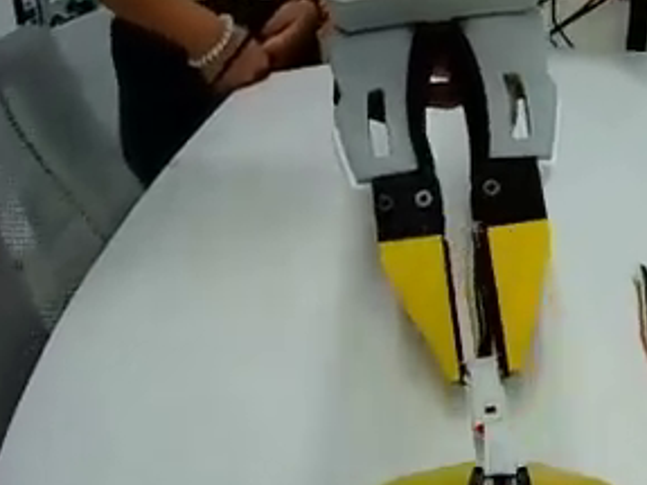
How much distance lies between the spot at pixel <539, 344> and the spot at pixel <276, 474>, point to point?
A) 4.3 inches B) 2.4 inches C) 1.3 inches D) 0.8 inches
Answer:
A
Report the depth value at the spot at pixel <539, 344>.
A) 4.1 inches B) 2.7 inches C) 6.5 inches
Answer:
C
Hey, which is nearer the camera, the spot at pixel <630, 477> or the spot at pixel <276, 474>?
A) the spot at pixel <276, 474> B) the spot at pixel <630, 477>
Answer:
B
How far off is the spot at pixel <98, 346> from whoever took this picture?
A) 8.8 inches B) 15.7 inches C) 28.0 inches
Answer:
A
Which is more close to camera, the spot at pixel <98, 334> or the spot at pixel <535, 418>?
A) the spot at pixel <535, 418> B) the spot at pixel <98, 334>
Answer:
A
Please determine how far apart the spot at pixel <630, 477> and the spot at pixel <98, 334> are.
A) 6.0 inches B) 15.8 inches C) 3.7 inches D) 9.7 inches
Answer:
D
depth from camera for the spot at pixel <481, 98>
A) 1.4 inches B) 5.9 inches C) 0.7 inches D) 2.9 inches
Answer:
B
